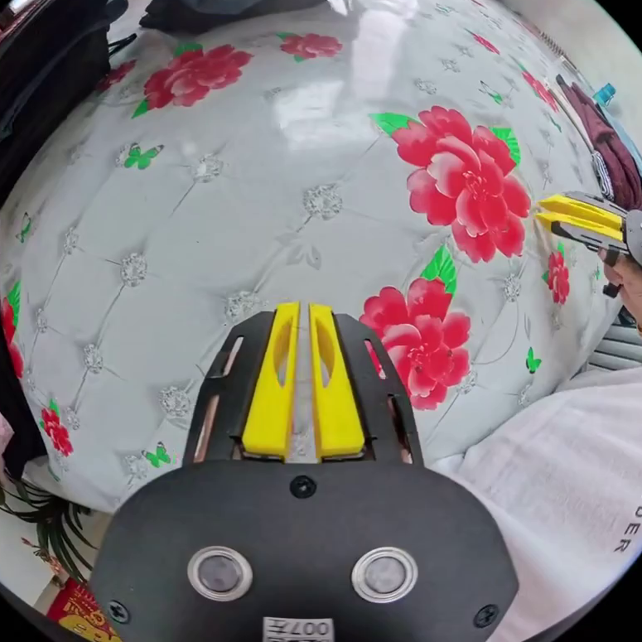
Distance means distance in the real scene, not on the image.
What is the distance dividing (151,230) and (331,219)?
0.18 m

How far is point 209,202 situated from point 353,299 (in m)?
0.17

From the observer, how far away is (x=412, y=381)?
23.1 cm

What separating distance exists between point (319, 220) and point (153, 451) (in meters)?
0.31

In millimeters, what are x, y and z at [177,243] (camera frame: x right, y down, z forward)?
(-139, -73, 191)

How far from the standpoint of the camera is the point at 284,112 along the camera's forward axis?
0.622 feet

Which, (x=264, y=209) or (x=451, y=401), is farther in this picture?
(x=451, y=401)

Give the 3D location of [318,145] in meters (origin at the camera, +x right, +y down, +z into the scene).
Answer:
(0.000, -0.179, 0.197)

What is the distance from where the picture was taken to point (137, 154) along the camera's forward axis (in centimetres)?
17.3

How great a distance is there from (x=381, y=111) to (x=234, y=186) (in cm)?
19.6

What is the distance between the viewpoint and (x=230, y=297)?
202mm

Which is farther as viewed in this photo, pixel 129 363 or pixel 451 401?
pixel 451 401

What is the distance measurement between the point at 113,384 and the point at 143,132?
0.31m

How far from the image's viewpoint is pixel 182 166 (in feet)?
0.60

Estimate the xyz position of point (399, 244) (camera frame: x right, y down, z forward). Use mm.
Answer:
(79, -74, 216)

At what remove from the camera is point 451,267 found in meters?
0.23

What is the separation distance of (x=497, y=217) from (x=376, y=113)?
0.640 feet

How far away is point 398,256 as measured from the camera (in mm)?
217

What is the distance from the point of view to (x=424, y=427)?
9.32 inches

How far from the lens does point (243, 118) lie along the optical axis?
0.608 feet
